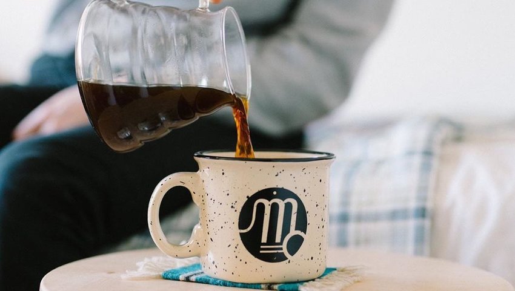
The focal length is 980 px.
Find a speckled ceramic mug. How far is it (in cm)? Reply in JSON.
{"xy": [254, 214], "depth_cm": 64.0}
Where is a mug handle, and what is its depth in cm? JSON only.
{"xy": [154, 215], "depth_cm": 66.5}
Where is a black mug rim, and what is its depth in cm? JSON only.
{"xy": [275, 160], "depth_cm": 63.7}
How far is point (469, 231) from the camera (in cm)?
96.1
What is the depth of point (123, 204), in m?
0.910
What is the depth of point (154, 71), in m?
0.649
